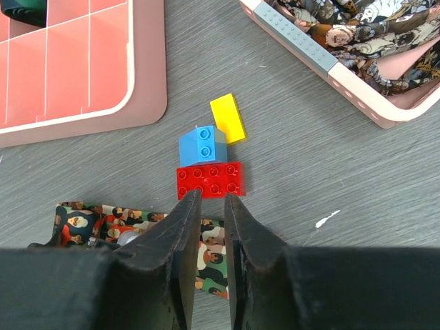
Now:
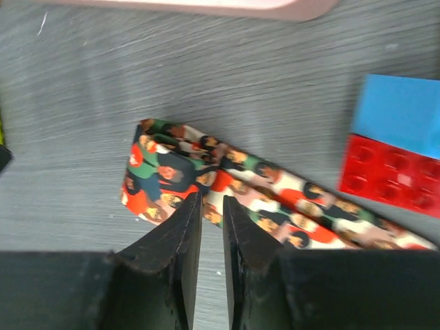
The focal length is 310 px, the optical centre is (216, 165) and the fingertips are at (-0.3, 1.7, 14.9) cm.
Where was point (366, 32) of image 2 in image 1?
[183, 123]
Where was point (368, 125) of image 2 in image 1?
[183, 161]
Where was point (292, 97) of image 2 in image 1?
[157, 164]
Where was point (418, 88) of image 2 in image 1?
[191, 135]
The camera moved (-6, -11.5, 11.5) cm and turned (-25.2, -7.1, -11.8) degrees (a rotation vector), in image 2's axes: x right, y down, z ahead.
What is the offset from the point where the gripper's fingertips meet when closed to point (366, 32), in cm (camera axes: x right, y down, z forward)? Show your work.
Same point in image 1: (183, 123)
Lens distortion: small
Corrected for the turn = (183, 123) rotated by (25.2, 7.1, 11.8) degrees = (246, -37)
Disparity in x = 246 − 366 = -120 px
Pixels from centre = 246 − 216 = 30 px
Depth = (focal length × move right − pixels from centre × move ahead) ÷ disparity = (310 × (-6) − 30 × 11.5) ÷ (-120) = (-1860 − 345) ÷ (-120) = -2205 ÷ (-120) = 18.4 cm
Right of the camera ≈ 9.0 cm
Down from the camera ≈ -8.0 cm
From the fingertips = (right, down, depth) − fingertips = (9.0, -8.0, 18.4) − (-0.3, 1.7, 14.9) = (9.3, -9.7, 3.5) cm
Between the fingers? no
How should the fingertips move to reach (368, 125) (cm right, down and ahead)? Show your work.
Same point in image 1: (183, 161)
Lens distortion: small
Corrected for the turn = (183, 161) rotated by (25.2, 7.1, 11.8) degrees = (237, 12)
Disparity in x = 237 − 368 = -131 px
Pixels from centre = 237 − 216 = 21 px
Depth = (focal length × move right − pixels from centre × move ahead) ÷ disparity = (310 × (-6) − 21 × 11.5) ÷ (-131) = (-1860 − 241.5) ÷ (-131) = -2101.5 ÷ (-131) = 16.0 cm
Right of the camera = (x − centre x) × depth ÷ focal length = (368 − 216) × 16.0 ÷ 310 = 7.8 cm
Down from the camera = (y − centre y) × depth ÷ focal length = (125 − 165) × 16.0 ÷ 310 = -2.1 cm
From the fingertips = (right, down, depth) − fingertips = (7.8, -2.1, 16.0) − (-0.3, 1.7, 14.9) = (8.1, -3.8, 1.1) cm
Between the fingers? no
